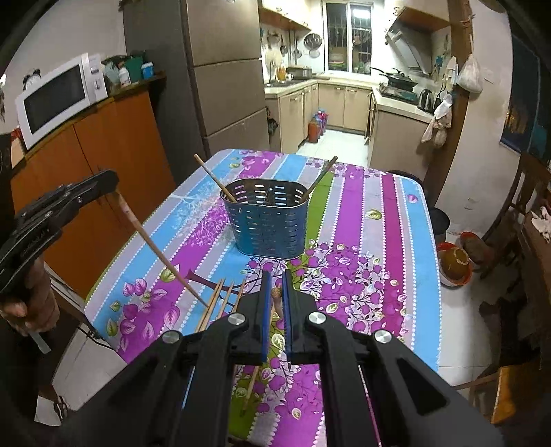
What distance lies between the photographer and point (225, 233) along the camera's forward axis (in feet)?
1.61

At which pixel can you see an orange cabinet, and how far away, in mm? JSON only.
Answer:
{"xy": [104, 147], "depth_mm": 629}

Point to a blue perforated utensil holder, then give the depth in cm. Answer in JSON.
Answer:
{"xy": [266, 219], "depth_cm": 35.5}

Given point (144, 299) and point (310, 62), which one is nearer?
point (144, 299)

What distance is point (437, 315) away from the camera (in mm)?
301

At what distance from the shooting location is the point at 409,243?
1.415 ft

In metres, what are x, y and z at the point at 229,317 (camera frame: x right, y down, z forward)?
(-0.019, 0.037, 0.079)

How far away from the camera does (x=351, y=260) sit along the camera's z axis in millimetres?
417

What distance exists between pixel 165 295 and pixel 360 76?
368.0cm

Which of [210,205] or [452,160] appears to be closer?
[210,205]

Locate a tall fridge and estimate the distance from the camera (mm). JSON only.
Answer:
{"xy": [223, 69], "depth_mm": 798}

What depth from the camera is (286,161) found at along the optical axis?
0.72 m

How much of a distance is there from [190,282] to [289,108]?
6.221 feet

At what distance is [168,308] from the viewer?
0.36m

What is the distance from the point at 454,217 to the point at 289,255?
165.9 centimetres

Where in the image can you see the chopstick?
[161, 258]

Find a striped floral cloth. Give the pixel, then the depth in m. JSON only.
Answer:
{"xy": [362, 240], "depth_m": 0.451}

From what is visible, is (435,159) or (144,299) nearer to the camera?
(144,299)

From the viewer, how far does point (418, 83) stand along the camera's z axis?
1.46 m

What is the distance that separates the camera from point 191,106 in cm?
81.5

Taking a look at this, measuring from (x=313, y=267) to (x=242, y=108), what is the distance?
39.97 inches

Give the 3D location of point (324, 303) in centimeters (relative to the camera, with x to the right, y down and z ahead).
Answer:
(8.5, 13.7, 35.6)

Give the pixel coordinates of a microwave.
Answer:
(59, 93)
